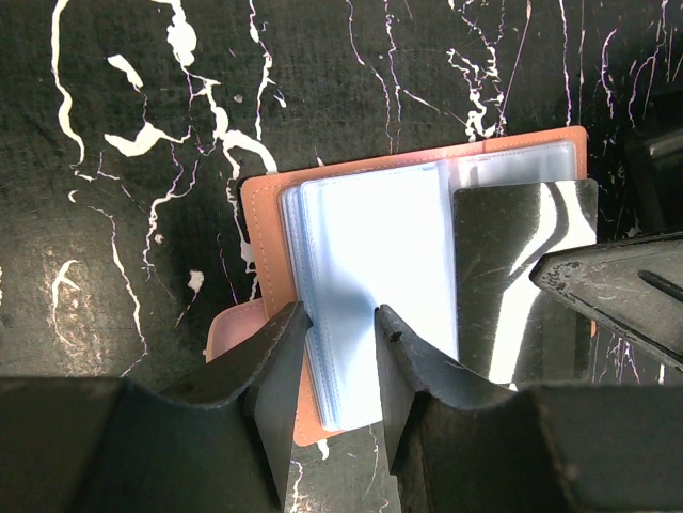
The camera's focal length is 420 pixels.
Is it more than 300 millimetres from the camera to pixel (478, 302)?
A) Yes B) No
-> B
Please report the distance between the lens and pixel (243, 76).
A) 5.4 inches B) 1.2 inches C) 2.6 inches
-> A
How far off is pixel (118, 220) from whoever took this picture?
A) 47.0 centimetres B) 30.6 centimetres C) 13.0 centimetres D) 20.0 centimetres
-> C
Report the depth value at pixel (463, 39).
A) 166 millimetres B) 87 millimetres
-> A
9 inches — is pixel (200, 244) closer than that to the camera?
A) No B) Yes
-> B
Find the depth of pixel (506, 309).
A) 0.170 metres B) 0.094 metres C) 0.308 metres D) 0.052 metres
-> A
